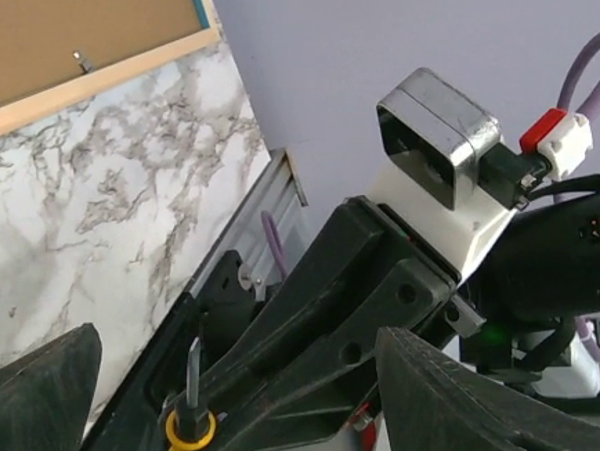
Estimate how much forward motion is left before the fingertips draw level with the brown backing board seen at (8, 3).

27 cm

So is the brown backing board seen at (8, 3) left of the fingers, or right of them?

left

